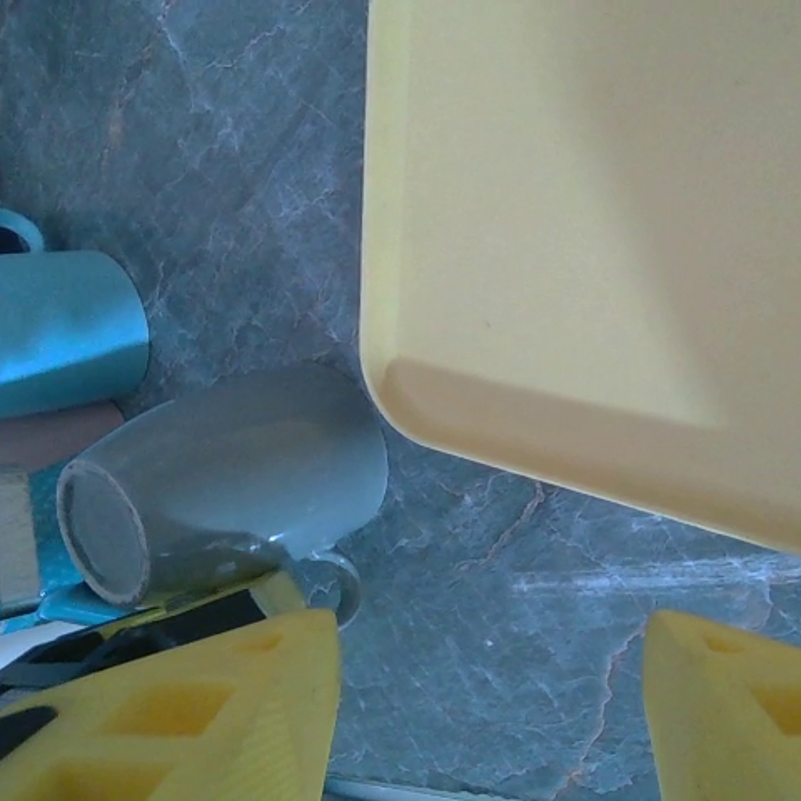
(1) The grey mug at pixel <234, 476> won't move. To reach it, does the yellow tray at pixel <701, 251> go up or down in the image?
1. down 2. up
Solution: 1. down
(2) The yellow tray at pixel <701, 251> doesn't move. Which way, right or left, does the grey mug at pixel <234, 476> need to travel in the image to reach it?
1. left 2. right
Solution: 2. right
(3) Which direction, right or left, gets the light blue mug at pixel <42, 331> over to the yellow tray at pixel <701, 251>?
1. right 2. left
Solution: 1. right
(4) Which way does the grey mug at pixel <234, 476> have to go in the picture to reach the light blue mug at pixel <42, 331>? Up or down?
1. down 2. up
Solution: 2. up
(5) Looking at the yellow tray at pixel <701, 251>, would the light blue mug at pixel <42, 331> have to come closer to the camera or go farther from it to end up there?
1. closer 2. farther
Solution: 1. closer
